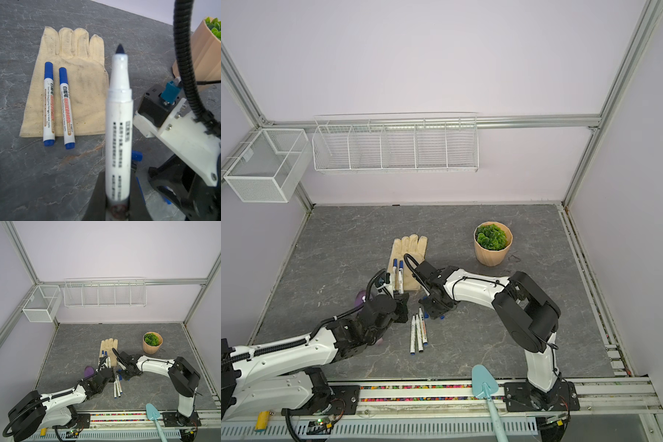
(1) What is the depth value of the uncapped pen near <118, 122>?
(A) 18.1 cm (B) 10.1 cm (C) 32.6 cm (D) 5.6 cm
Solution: D
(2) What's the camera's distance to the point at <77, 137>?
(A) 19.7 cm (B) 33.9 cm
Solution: A
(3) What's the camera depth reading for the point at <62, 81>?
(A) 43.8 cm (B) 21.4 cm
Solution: B
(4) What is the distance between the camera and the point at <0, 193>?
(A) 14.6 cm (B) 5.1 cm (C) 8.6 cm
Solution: A
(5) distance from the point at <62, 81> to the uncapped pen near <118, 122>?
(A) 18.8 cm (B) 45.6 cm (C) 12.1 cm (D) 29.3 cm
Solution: A
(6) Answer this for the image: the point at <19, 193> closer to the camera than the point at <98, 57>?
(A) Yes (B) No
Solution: A
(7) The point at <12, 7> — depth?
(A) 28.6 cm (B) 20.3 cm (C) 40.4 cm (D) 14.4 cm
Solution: A
